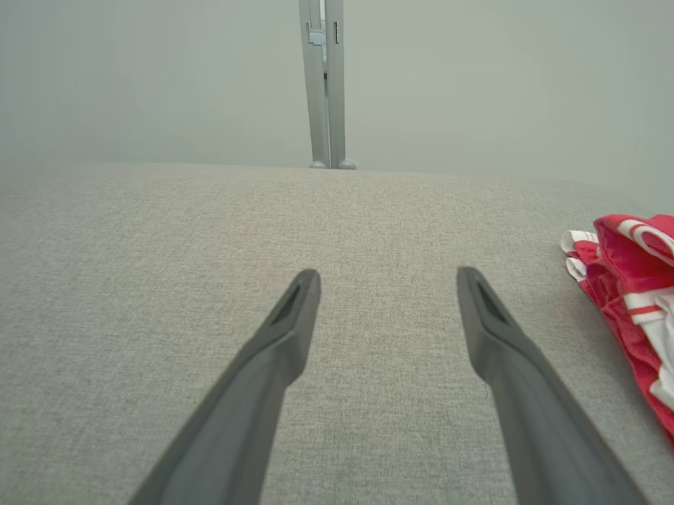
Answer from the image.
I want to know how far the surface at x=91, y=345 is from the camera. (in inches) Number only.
9.0
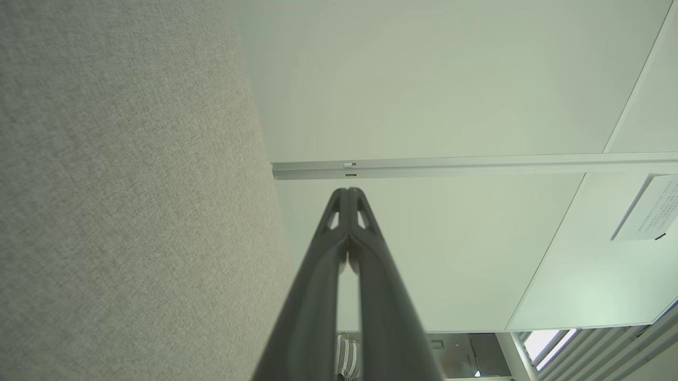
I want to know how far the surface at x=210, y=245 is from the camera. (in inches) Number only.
9.1
